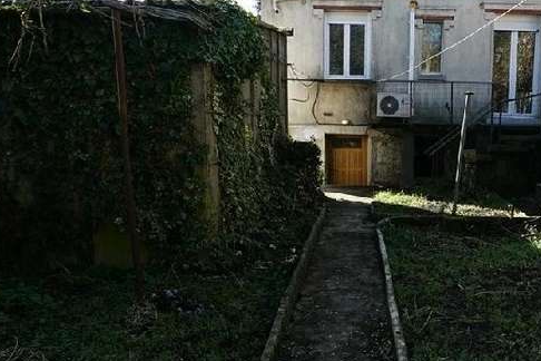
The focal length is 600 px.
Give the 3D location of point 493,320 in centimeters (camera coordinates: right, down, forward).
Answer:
(227, 143, 578)

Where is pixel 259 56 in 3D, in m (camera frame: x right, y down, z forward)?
(-0.10, -1.91, 9.59)

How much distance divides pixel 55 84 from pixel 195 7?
184 centimetres

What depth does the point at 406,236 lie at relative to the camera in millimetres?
9477

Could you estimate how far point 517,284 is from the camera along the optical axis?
270 inches

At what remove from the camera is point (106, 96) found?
7511mm

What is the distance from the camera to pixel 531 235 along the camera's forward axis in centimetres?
934

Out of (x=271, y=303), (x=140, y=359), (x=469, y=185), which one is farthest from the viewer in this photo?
(x=469, y=185)

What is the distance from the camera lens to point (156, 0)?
25.0ft

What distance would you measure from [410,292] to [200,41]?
386 cm

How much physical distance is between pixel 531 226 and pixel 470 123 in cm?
465

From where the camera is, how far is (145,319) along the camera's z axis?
6.25 meters

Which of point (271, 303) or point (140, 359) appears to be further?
point (271, 303)

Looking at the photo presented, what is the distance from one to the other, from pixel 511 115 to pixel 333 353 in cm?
1057

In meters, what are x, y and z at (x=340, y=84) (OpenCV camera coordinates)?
(1.76, -2.34, 14.72)

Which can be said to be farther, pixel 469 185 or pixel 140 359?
pixel 469 185

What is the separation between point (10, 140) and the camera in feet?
25.5

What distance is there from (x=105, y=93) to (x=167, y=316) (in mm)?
2795

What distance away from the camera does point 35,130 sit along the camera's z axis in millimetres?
7705

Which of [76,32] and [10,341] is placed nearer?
[10,341]

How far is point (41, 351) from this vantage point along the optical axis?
5.69 metres

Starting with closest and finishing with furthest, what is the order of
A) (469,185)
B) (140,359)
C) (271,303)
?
(140,359) → (271,303) → (469,185)

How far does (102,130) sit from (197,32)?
5.24 ft
